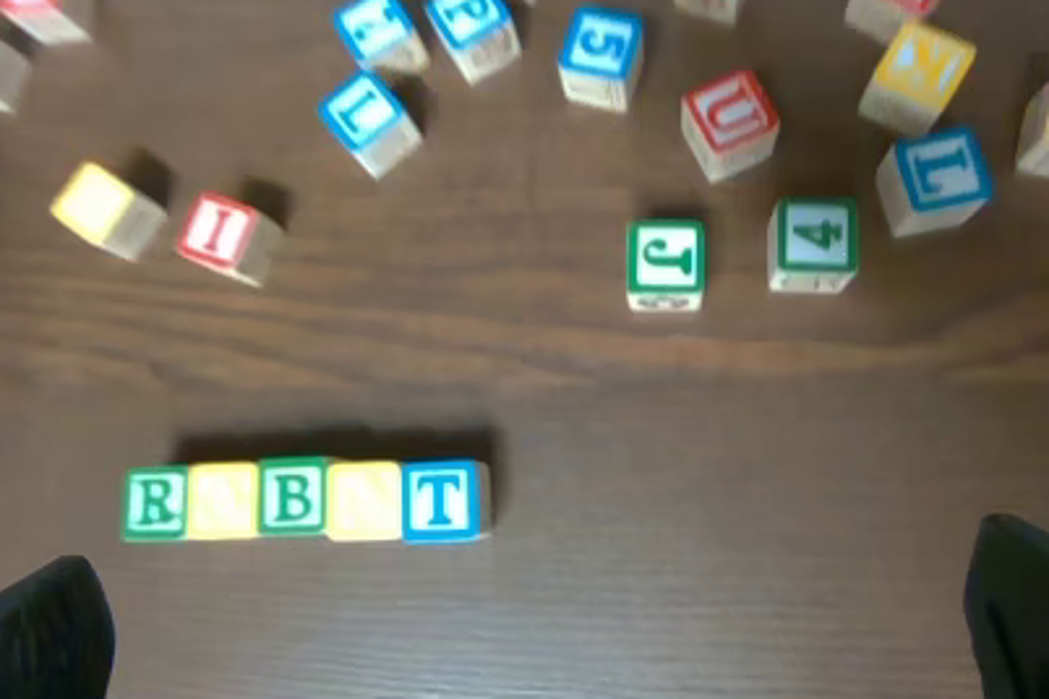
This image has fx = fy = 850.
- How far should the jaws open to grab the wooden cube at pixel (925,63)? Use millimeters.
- The true width of the wooden cube at pixel (925,63) is 29 mm.
